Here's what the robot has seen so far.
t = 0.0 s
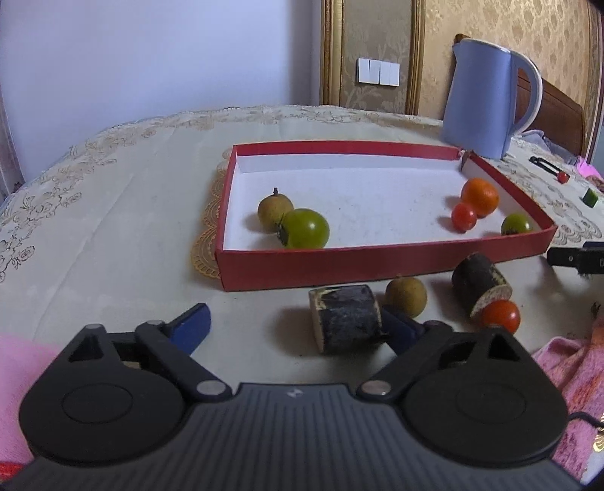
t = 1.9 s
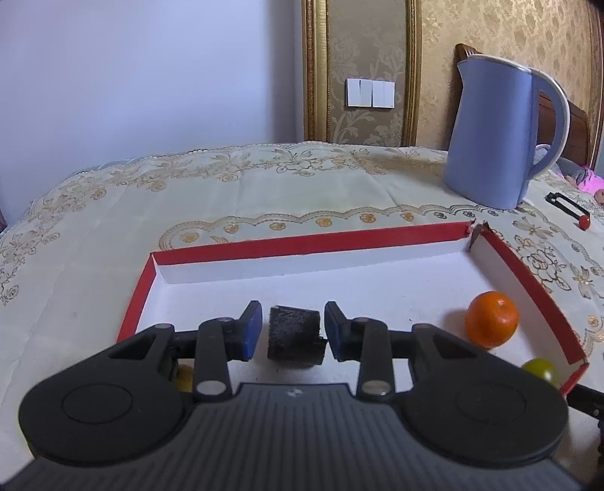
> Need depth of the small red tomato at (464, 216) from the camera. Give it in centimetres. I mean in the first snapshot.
approx. 23 centimetres
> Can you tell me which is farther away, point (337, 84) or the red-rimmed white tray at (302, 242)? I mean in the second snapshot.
point (337, 84)
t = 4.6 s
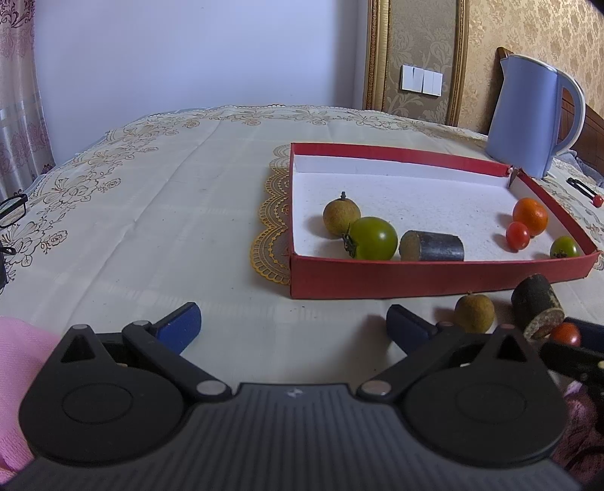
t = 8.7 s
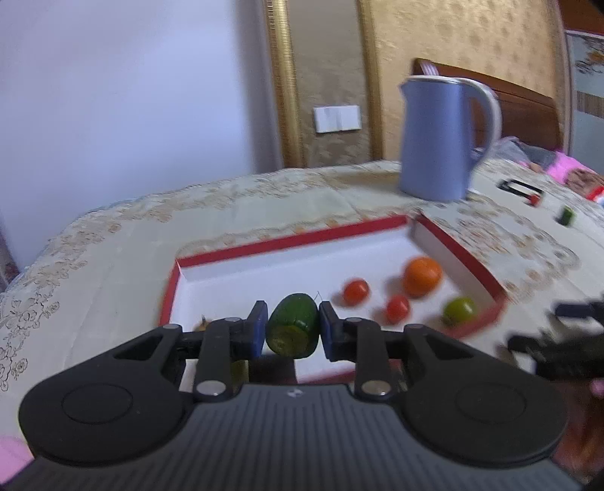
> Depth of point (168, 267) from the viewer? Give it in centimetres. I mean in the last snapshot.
approx. 37 centimetres
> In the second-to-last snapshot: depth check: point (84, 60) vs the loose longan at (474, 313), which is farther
point (84, 60)
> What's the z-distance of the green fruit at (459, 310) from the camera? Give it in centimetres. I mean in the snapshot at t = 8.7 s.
approx. 21 centimetres
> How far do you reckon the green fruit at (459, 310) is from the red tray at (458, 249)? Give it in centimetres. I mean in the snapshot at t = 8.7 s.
approx. 10 centimetres
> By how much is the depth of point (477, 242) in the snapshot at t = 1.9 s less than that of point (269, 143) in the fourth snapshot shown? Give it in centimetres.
73 centimetres
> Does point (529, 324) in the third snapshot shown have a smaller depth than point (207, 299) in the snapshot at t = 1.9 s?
yes
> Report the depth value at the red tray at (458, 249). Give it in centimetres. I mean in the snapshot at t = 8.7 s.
approx. 29 centimetres
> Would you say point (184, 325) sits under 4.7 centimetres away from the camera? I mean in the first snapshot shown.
no
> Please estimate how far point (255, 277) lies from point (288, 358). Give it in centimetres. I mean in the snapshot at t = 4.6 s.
approx. 6 centimetres
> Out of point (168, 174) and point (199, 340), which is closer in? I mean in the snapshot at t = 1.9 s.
point (199, 340)
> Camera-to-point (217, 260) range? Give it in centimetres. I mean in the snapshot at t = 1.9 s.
approx. 23 centimetres
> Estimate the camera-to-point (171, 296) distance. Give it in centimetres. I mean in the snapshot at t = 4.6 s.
approx. 17 centimetres
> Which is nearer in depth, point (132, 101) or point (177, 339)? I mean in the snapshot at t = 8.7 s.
point (177, 339)
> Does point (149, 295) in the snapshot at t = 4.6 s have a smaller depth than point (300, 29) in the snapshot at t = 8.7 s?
yes
